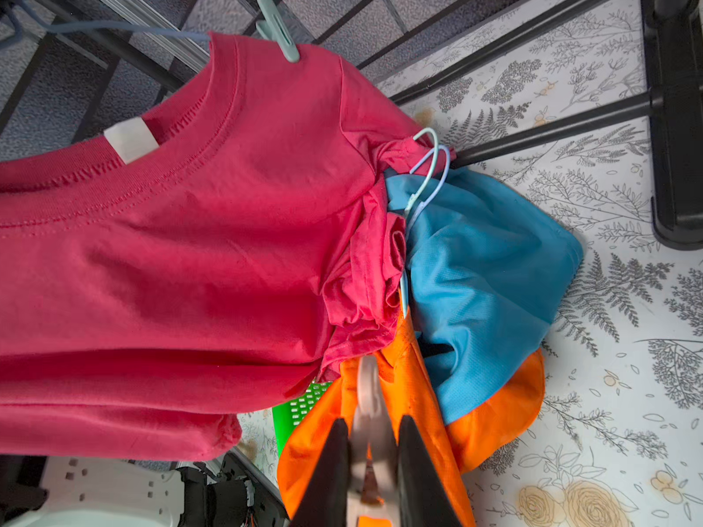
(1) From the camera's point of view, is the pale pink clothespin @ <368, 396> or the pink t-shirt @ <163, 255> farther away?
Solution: pink t-shirt
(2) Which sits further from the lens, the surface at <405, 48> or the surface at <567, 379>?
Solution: surface at <405, 48>
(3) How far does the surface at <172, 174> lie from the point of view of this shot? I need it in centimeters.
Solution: 25.3
